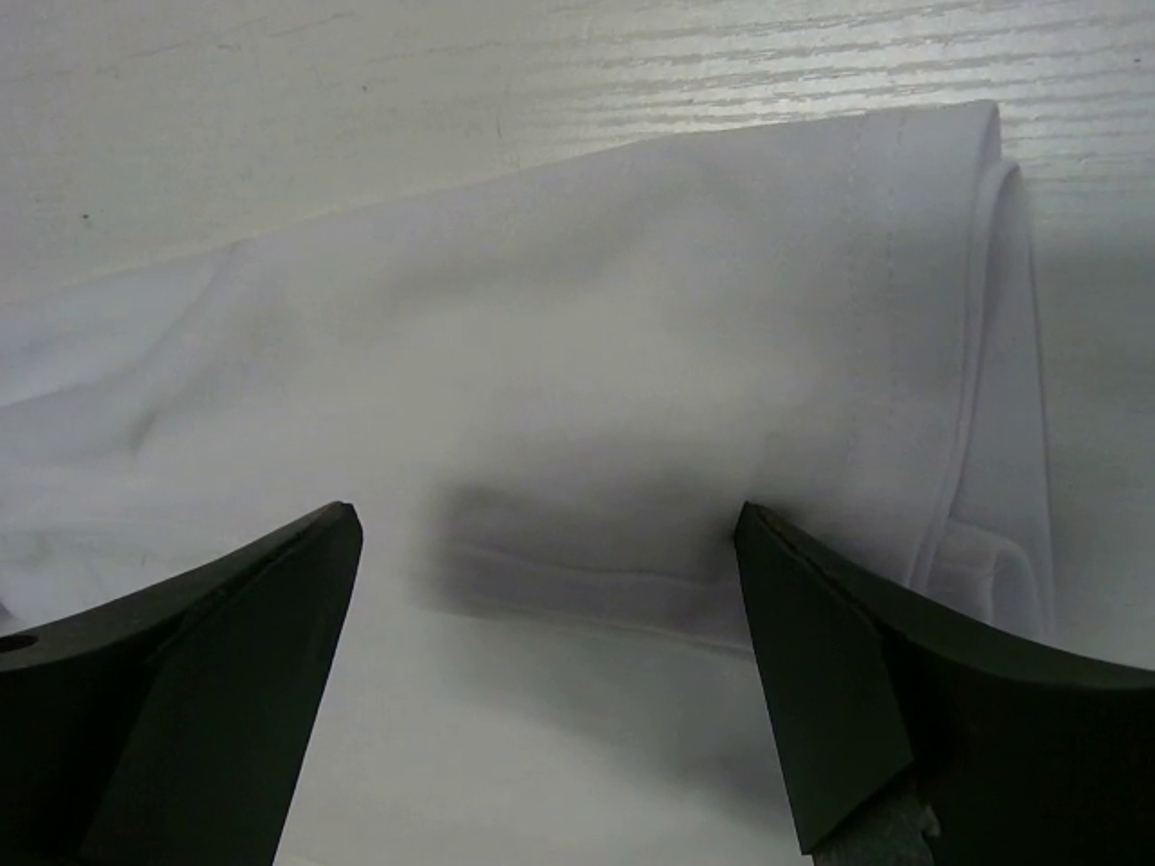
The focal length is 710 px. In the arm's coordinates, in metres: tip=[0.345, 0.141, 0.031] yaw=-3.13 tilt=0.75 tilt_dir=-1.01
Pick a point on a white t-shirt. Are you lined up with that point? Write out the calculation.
White t-shirt: at (722, 361)
Where the gripper would land if it went straight down: (588, 494)
Offset right in the picture ~ 0.030 m
Offset up in the picture ~ 0.034 m
Picture right, in the arm's axes = (cos(yaw), sin(yaw)) = (cos(-3.13), sin(-3.13)) = (-1.000, -0.012)
Picture up, in the arm's axes = (-sin(yaw), cos(yaw)) = (0.012, -1.000)
Move = offset right * picture right + offset up * picture up = 0.030 * (-1.000, -0.012) + 0.034 * (0.012, -1.000) = (-0.030, -0.034) m
New position = tip + move = (0.345, 0.141) + (-0.030, -0.034) = (0.315, 0.107) m
Length of the move = sqrt((-0.030)**2 + (-0.034)**2) = 0.045 m
Lined up (within 0.02 m)? 0.045 >= 0.02, so no
